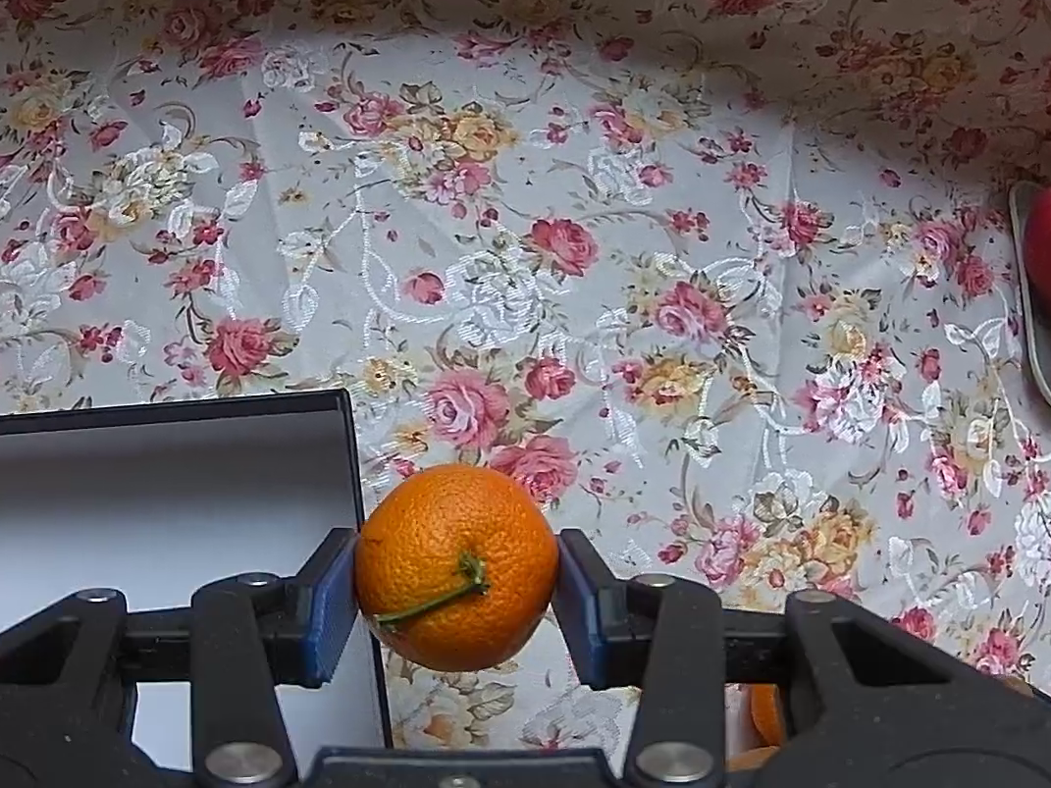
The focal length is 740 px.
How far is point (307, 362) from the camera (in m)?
0.251
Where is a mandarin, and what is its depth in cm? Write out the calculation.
Position in the image: (457, 557)
Edges: (369, 517), (541, 615)
Size in pixels = √((541 - 369)² + (615 - 517)²) = 198 px
Actual size ≈ 3.7 cm
Distance from the camera = focal length × actual size / size in pixels = 740 × 3.7 / 198 = 13.8 cm
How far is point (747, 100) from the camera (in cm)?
32.0
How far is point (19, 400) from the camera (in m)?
0.234
